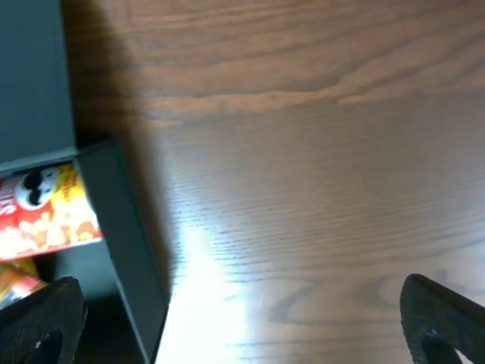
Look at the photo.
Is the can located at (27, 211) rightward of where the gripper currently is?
no
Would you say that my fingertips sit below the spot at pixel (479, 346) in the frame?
no
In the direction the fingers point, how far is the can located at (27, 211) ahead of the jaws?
13.2 cm
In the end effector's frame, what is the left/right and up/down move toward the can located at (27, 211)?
left: 15.2 cm; down: 4.7 cm
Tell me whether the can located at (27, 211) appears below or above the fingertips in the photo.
above
